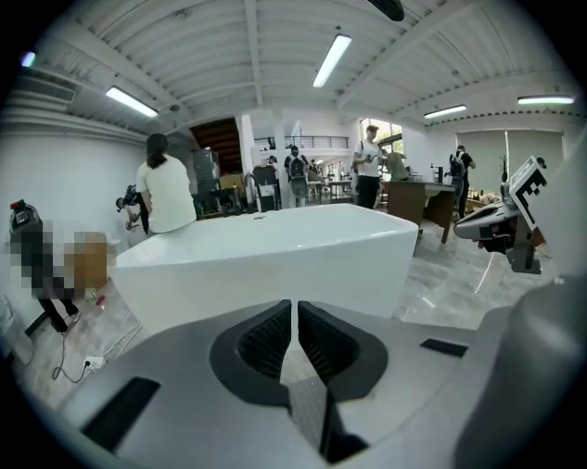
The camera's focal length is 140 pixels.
Question: Okay, point (384, 258) versus point (338, 194): which one's closer to the camera?
Answer: Point (384, 258)

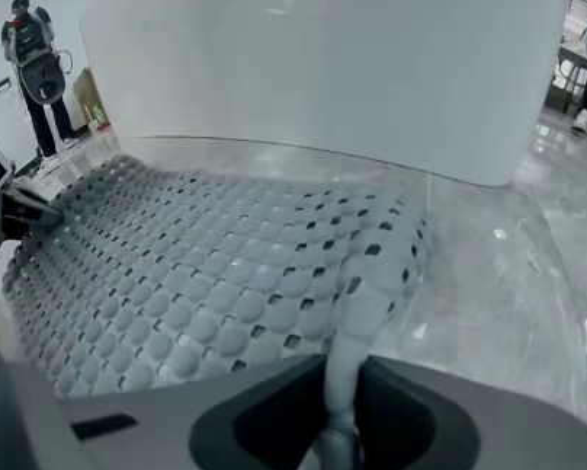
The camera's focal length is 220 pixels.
Question: Okay, point (512, 188) versus point (500, 218): which one's closer to the camera?
Answer: Point (500, 218)

